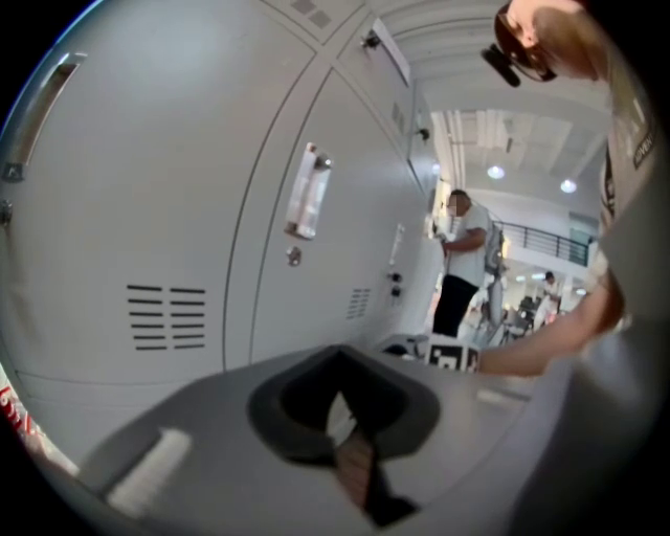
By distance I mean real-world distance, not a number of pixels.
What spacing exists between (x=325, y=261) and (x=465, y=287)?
1211 mm

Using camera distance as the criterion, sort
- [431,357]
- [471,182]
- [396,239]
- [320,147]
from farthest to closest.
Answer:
[471,182] → [396,239] → [431,357] → [320,147]

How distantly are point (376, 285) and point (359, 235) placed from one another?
0.14m

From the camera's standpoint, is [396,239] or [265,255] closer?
[265,255]

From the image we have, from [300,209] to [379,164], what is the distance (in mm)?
202

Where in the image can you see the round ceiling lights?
[496,173]

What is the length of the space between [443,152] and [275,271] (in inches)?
250.08

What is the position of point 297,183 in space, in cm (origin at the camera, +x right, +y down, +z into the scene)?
(-4.2, -9.2, 15.7)

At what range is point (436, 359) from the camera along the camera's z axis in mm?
187

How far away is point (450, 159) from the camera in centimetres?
406.2

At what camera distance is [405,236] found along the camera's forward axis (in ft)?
1.44

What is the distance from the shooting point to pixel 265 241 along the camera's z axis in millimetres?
147

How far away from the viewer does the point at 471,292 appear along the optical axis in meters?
0.95

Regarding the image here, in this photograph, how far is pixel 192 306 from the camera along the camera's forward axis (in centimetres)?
10.6

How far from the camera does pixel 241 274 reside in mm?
136

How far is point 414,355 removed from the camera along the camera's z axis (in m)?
0.24

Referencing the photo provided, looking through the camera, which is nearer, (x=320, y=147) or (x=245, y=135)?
(x=245, y=135)

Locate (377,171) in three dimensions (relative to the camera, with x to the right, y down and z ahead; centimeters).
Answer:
(7.6, -18.1, 26.2)
